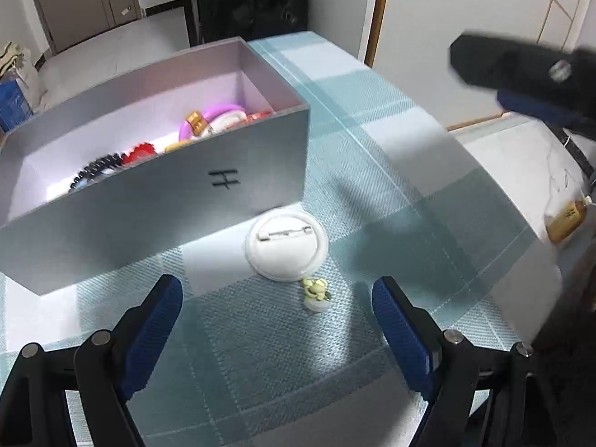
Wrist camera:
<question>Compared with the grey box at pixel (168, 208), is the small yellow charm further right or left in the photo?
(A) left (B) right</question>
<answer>B</answer>
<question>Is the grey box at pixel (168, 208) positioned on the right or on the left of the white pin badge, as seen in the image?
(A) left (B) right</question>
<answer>A</answer>
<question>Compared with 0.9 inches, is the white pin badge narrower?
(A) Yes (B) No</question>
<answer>B</answer>
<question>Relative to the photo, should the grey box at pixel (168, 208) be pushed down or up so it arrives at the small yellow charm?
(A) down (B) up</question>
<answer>A</answer>
